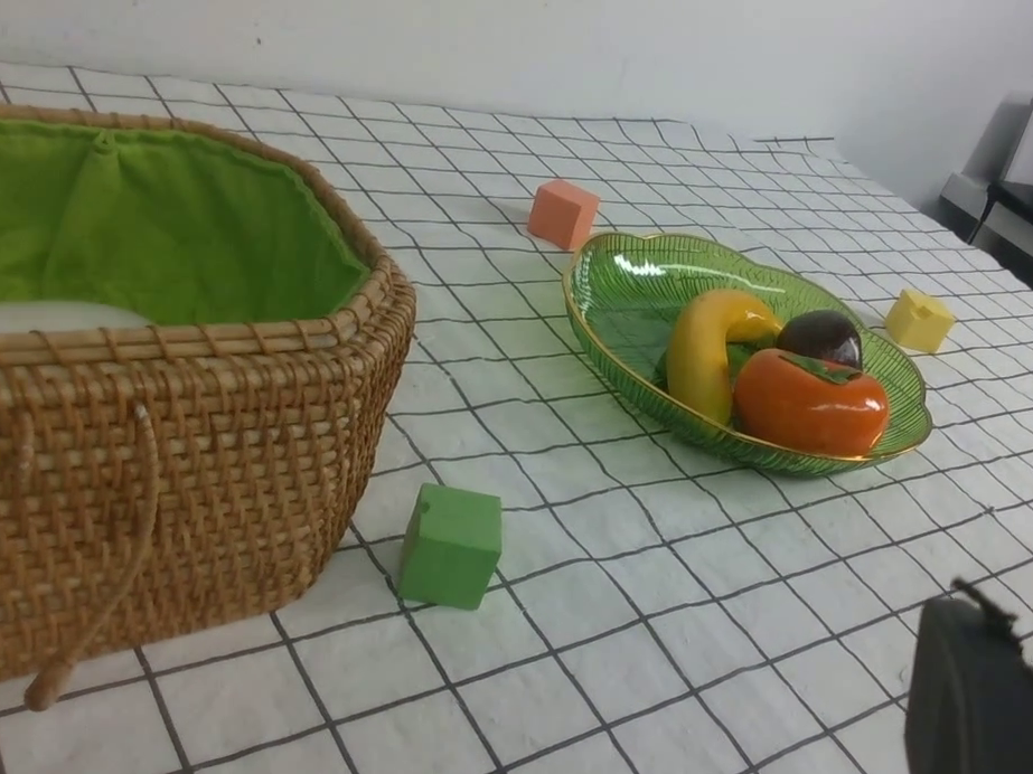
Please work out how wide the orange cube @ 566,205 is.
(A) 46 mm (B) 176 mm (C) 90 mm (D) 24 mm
(A) 46 mm
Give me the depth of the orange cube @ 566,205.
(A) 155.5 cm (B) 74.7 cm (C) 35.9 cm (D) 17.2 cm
(B) 74.7 cm
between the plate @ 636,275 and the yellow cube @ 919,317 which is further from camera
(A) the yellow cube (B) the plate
(A) the yellow cube
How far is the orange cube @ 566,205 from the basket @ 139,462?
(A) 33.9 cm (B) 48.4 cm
(B) 48.4 cm
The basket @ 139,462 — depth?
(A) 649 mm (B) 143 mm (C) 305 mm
(C) 305 mm
